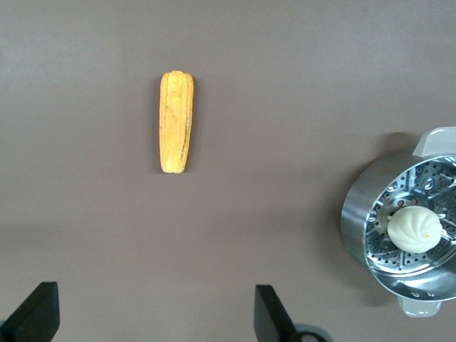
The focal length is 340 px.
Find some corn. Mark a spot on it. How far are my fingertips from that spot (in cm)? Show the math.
Where the fingertips would meet: at (159, 292), depth: about 16.4 cm
Corn: at (176, 83), depth: about 48.8 cm
Ahead = object depth - fingertip depth = 48.8 - 16.4 = 32.4 cm
Right of the fingertips: about 0.3 cm
Down from the fingertips: about -18.7 cm
Distance = sqrt(ahead^2 + right^2 + down^2) = sqrt(32.4^2 + 0.3^2 + (-18.7)^2) = 37.4 cm
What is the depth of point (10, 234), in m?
0.583
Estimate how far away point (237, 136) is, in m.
0.551
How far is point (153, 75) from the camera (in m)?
0.529
